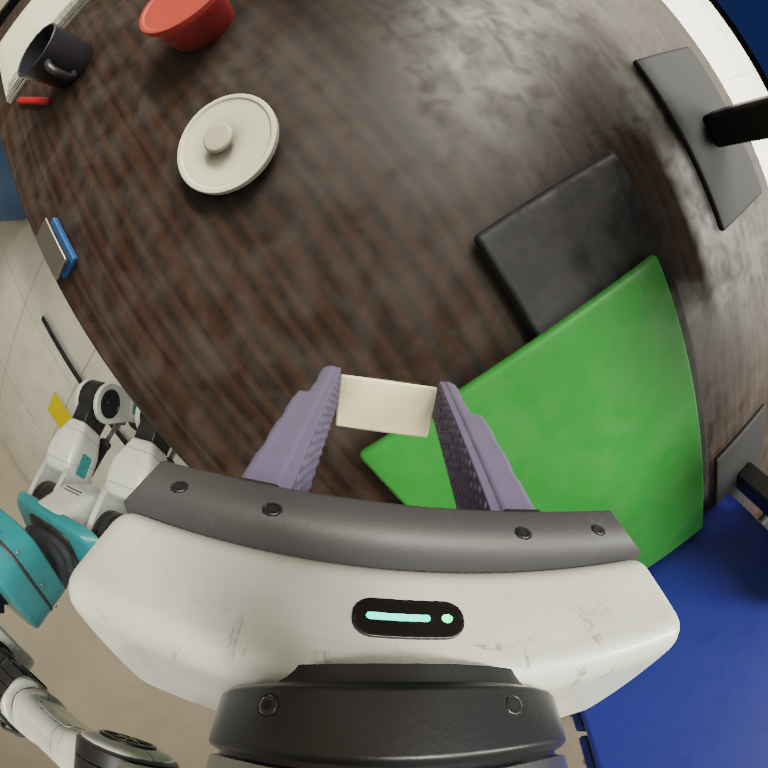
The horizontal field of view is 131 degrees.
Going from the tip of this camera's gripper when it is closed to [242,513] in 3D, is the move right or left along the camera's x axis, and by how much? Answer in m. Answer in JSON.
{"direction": "left", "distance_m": 0.033}

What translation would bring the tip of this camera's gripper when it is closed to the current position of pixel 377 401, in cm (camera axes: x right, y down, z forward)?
(-0.6, 0.6, -0.1)

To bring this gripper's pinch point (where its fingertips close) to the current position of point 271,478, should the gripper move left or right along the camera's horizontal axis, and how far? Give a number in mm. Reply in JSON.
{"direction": "left", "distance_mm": 36}

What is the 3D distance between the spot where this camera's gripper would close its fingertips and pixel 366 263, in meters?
0.159

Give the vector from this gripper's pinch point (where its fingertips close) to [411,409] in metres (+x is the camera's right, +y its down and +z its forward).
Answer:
(0.015, 0.011, 0.000)

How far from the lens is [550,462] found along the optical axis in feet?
1.148

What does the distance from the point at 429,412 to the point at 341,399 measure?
5.5cm

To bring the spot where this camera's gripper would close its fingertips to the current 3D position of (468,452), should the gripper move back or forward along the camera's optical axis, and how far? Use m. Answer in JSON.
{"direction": "back", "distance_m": 0.081}

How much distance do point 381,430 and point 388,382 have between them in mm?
33

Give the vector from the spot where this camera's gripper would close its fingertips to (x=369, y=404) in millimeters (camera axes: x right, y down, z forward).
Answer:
(-11, 8, -1)

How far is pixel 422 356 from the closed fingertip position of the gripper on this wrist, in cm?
14.1

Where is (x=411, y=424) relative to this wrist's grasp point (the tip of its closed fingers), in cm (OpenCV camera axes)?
(1.5, 2.1, 0.4)

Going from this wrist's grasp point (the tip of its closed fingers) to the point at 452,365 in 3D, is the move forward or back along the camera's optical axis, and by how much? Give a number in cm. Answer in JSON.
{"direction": "forward", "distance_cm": 13.5}

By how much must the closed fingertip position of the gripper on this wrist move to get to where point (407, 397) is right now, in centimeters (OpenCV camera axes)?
(1.2, 0.3, -0.2)

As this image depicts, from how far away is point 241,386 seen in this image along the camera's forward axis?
0.354 meters

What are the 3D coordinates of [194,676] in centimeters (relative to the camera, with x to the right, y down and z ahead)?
(-3.2, 5.0, 3.5)

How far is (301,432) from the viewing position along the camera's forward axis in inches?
4.80

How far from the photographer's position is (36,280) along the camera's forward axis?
97.5 centimetres

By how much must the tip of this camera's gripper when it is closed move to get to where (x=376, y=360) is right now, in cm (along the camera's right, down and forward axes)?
(-1.0, -2.9, 13.4)

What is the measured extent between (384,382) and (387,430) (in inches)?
1.28
